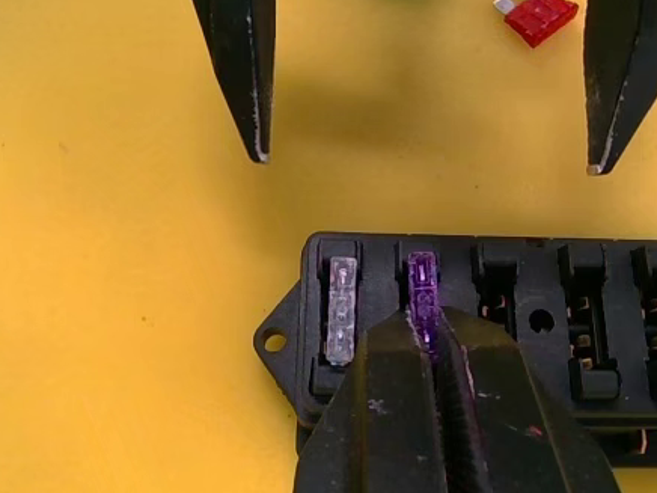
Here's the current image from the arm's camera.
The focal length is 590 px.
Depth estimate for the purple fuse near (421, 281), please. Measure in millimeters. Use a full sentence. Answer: Measured from the camera, the purple fuse near (421, 281) is 107mm away.
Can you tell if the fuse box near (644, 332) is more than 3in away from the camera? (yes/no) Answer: Yes
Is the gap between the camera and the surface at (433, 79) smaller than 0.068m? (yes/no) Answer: No
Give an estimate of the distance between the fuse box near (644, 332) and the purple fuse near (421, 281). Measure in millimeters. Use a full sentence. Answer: A string stretched from the fuse box near (644, 332) to the purple fuse near (421, 281) would measure 43mm.
